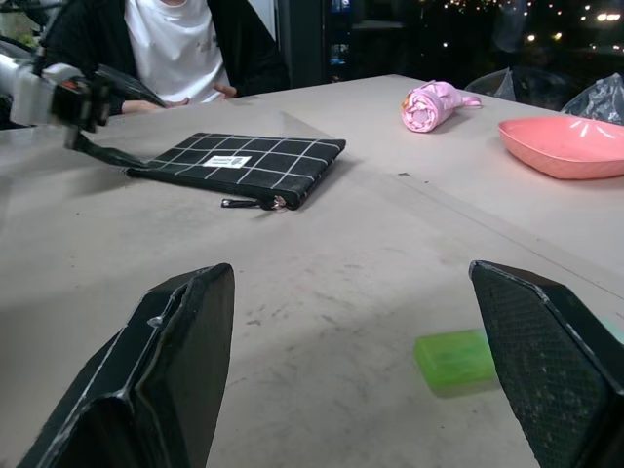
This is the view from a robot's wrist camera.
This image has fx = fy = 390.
Q1. What's the camera's distance to the person @ 180,44?
[A] 178.9 cm
[B] 344.4 cm
[C] 663.0 cm
[D] 92.9 cm
A1. [D]

Q2. nearer the camera? the point at 44,165 or the point at 210,55
[A] the point at 44,165
[B] the point at 210,55
A2. [A]

Q3. What is the depth value of the point at 526,80?
[A] 180.8 cm
[B] 93.5 cm
[C] 48.3 cm
[D] 349.7 cm
A3. [B]

Q4. So how far is the point at 127,32 from the point at 468,378?
[A] 19.0 cm
[B] 102.8 cm
[C] 58.5 cm
[D] 33.3 cm
A4. [B]

Q5. What distance separates the point at 403,264 from the camera?
[A] 15.3 cm
[B] 27.4 cm
[C] 48.9 cm
[D] 8.6 cm
A5. [B]

Q6. Which is farther from the spot the photo was taken from, the point at 127,32 or the point at 468,378?
[A] the point at 468,378
[B] the point at 127,32
A6. [B]

